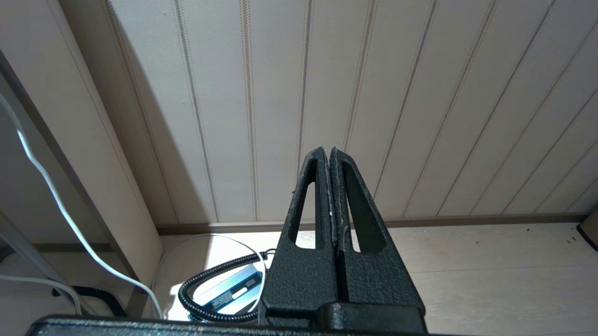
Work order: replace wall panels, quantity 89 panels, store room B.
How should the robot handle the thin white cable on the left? Grip it gently and move it slowly, without yanking it or bending it sharply.
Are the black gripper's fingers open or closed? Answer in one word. Closed
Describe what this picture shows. A black two-fingered gripper points toward a pale panelled wall and a light floor, with a coiled black cord, a blue and white object and some white cables lying to the left.
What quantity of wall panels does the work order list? The work order lists 89 panels.
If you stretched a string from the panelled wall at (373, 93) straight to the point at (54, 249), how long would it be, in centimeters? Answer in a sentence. It's about 101.2 centimetres.
